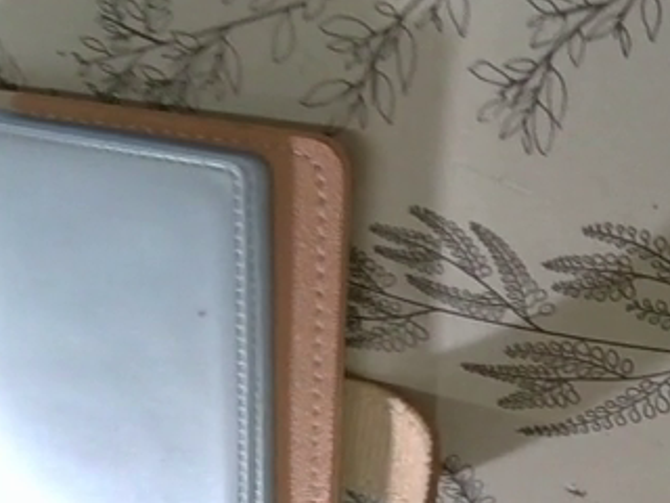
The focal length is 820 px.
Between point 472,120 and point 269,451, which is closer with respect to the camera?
point 472,120

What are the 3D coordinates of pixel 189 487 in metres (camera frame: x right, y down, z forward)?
(-0.025, 0.041, 0.145)

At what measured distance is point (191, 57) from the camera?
0.421 feet

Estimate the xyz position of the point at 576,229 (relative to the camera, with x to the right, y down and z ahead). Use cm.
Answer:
(3.4, -0.3, 11.4)

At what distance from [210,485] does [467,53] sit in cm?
8.4

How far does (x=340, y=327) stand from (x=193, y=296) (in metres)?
0.024

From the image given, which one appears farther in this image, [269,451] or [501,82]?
[269,451]

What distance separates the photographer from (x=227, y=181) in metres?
0.123

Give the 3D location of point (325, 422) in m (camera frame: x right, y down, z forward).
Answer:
(-0.001, 0.027, 0.132)

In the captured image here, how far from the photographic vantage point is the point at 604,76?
0.346 ft

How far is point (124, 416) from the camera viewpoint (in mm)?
145

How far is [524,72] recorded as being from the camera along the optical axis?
10.9cm

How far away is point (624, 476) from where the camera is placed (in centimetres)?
12.4

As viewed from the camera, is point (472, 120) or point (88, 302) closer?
point (472, 120)

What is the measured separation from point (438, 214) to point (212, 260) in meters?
0.035

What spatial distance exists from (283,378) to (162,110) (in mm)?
47

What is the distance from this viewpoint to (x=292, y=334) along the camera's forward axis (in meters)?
0.129

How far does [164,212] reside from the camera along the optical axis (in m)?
0.128

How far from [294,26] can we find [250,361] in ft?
0.171

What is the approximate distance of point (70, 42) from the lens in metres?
0.136

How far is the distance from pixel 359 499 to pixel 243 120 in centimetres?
6.8
